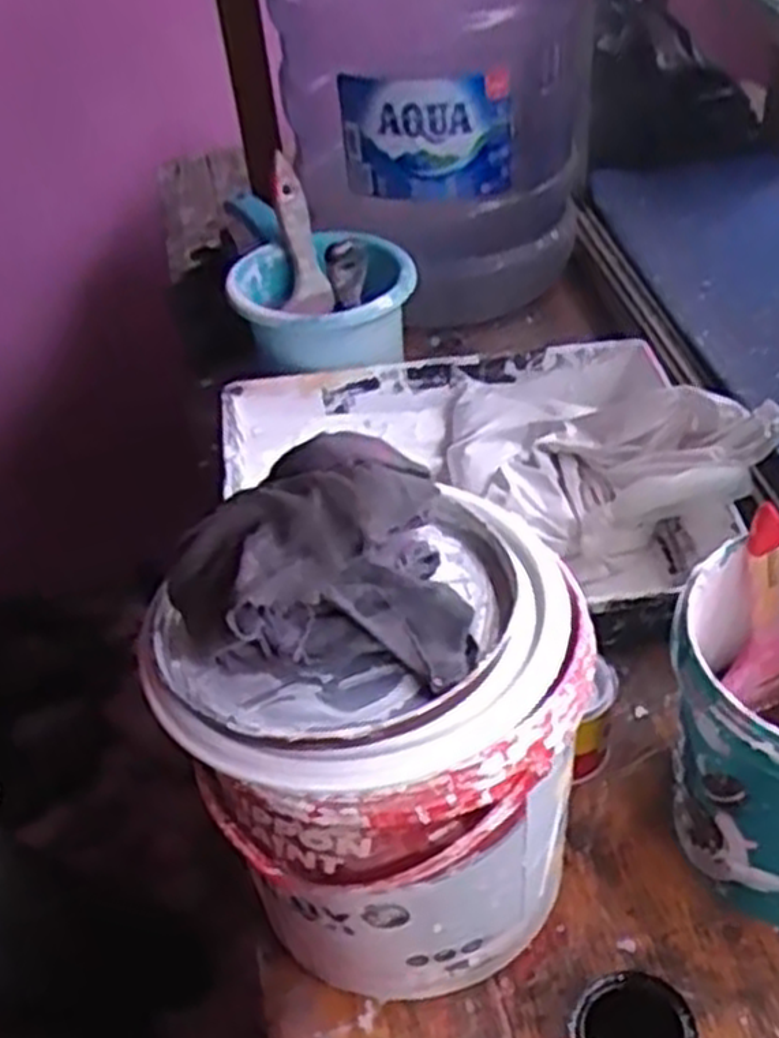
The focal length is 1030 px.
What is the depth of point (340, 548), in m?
0.38
